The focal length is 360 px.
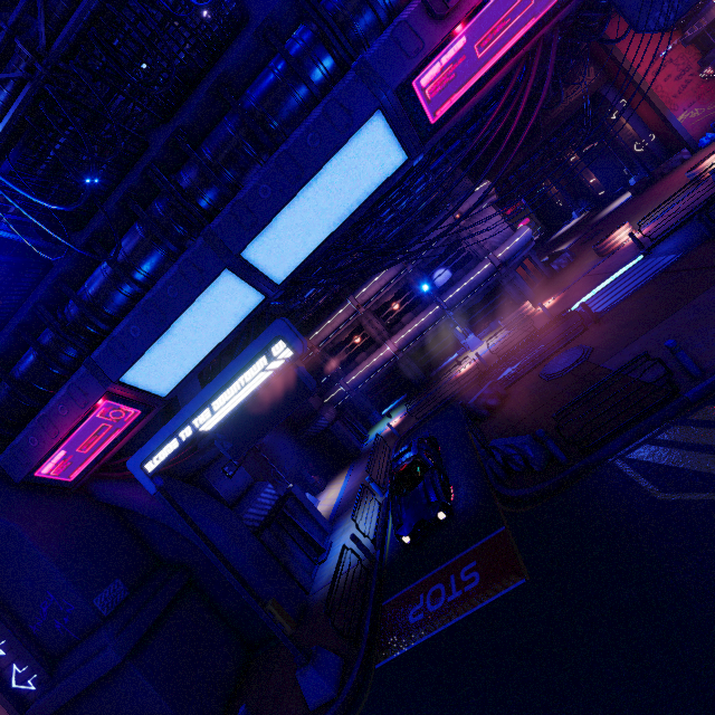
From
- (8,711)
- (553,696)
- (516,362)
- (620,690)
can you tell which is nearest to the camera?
(620,690)

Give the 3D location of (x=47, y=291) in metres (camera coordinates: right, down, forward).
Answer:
(-8.30, -1.78, 9.57)

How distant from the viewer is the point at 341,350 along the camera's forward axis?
30219 millimetres

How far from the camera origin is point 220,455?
15875 millimetres

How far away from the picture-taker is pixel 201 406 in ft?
25.9

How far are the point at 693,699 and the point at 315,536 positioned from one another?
1362 cm

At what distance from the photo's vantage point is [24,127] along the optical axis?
14984 millimetres

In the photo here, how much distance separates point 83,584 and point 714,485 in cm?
1576

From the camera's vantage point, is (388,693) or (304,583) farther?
(304,583)

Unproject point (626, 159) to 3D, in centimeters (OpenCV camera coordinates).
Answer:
(2647, -1954, 3522)

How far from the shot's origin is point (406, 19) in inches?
288

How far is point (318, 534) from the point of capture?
640 inches

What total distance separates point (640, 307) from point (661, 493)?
9.22m

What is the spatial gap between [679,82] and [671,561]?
3933 centimetres

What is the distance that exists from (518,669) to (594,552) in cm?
251

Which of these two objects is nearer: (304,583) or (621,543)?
(621,543)

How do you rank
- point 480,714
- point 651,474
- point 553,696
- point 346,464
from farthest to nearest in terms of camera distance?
point 346,464, point 651,474, point 480,714, point 553,696

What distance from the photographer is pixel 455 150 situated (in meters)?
19.1

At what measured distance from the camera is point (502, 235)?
88.6 feet

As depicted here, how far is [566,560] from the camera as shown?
712 cm

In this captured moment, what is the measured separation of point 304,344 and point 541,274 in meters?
27.2

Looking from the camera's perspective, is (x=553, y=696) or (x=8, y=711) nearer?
(x=553, y=696)

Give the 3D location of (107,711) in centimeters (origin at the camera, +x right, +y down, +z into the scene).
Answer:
(-723, 1024, 1035)
